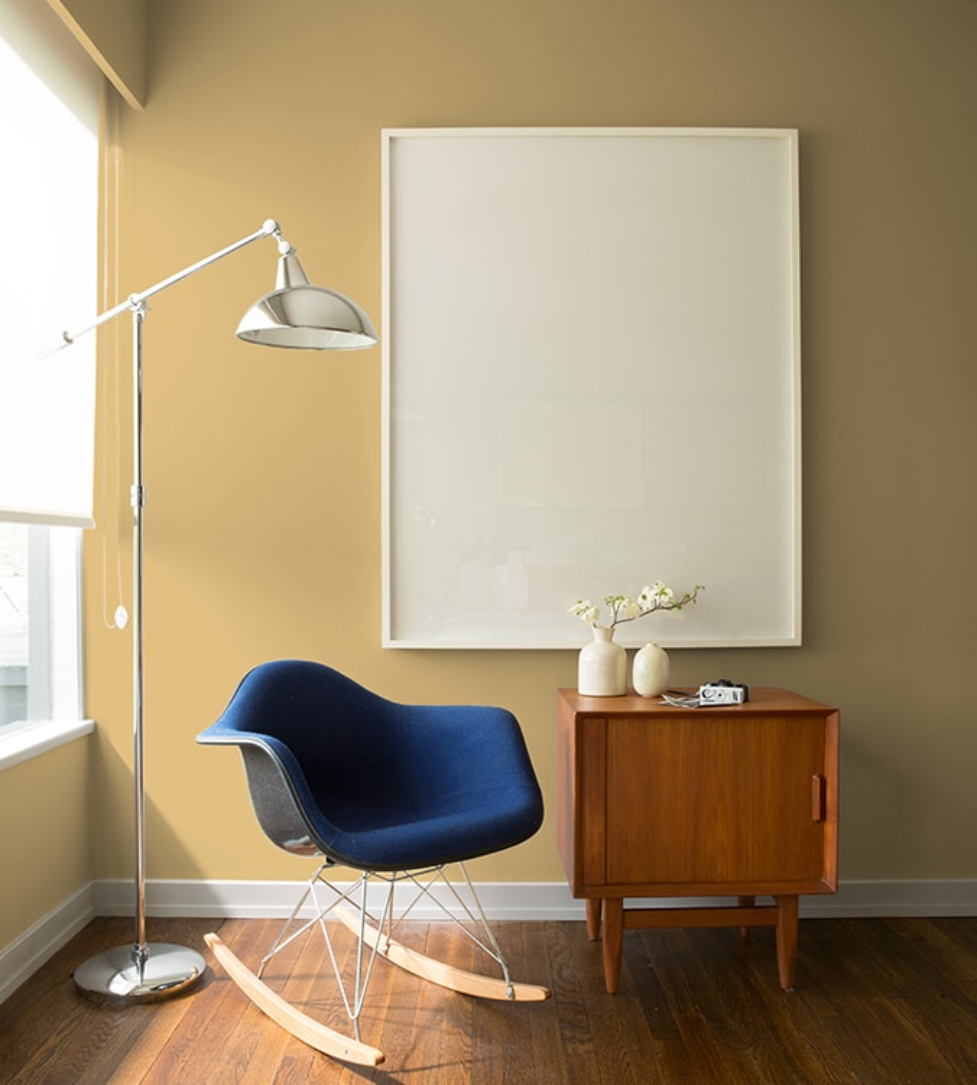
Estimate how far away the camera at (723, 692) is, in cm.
291.6
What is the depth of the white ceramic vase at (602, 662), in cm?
306.1
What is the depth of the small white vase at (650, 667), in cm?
303.7
